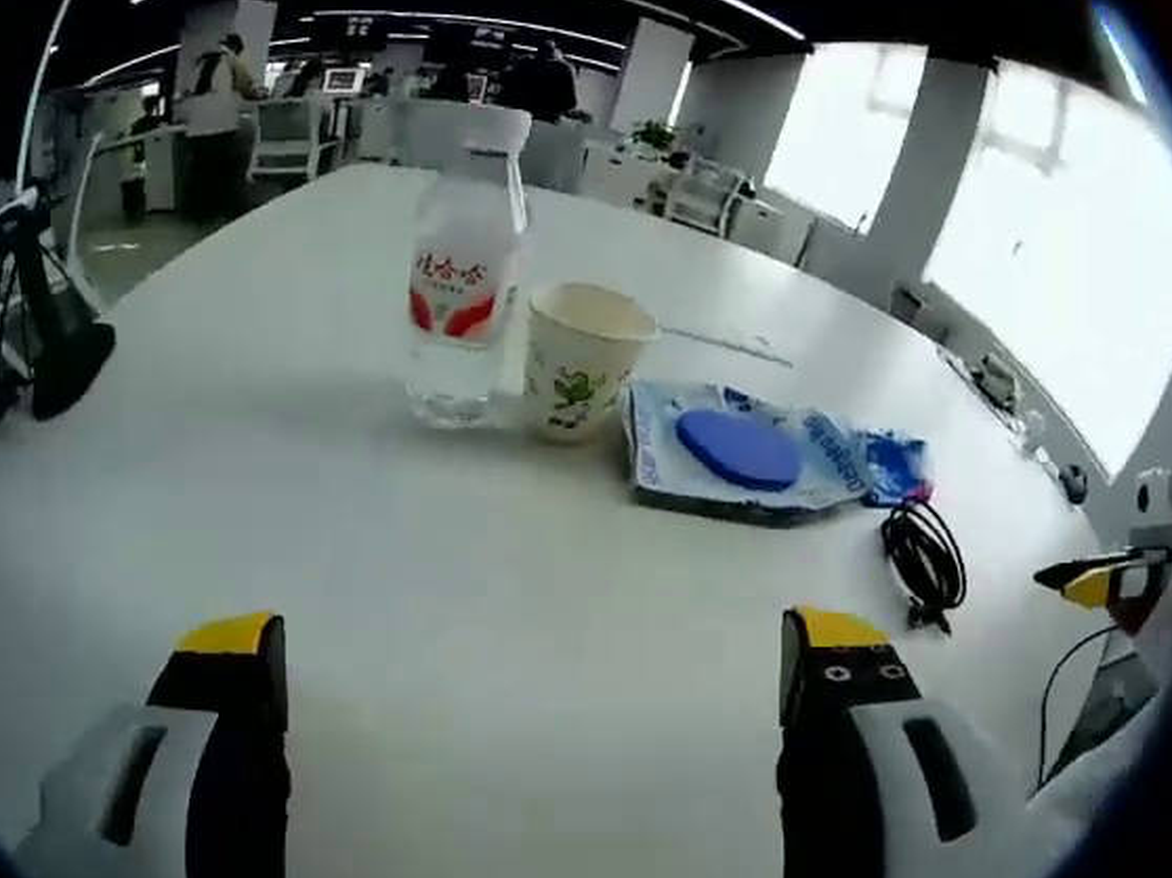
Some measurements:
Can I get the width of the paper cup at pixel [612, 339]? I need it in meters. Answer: 0.057 metres.
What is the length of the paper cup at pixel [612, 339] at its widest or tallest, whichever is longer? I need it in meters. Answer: 0.092 metres.
